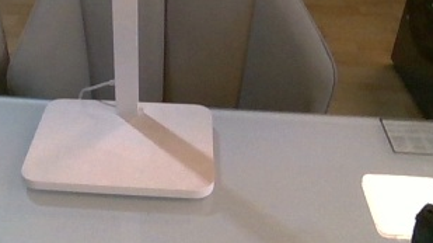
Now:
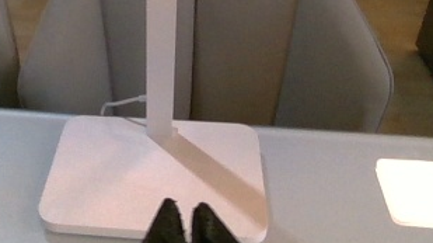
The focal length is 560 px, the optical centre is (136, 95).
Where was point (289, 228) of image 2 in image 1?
[234, 187]
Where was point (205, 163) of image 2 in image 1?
[164, 135]
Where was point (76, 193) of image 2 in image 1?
[53, 158]
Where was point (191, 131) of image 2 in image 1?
[154, 110]
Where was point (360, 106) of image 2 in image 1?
[308, 93]
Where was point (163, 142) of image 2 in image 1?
[130, 119]
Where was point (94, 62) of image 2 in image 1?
[75, 58]
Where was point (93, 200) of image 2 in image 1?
[67, 163]
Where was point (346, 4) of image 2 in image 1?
[294, 6]
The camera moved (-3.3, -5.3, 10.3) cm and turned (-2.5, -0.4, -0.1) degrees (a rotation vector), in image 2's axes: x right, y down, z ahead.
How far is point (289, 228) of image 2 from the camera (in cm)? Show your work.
Same point in image 1: (234, 187)
Lens distortion: small
Without the rotation = (234, 187) rotated by (2.5, 0.4, 0.1) degrees = (237, 162)
Parallax in y = 162 - 228 = -66 px
Pixels from centre = 162 - 95 = 67 px
Depth = (focal length * move down - pixels from centre * move ahead) / parallax = (560 * (-5.3) - 67 * 10.3) / (-66) = (-2968 - 690.1) / (-66) = -3658.1 / (-66) = 55.4 cm
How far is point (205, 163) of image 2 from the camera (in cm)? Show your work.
Same point in image 1: (164, 135)
Lens distortion: small
Without the rotation = (164, 135) rotated by (2.5, 0.4, 0.1) degrees = (168, 111)
Parallax in y = 111 - 163 = -52 px
Pixels from centre = 111 - 95 = 16 px
Depth = (focal length * move down - pixels from centre * move ahead) / parallax = (560 * (-5.3) - 16 * 10.3) / (-52) = (-2968 - 164.8) / (-52) = -3132.8 / (-52) = 60.2 cm
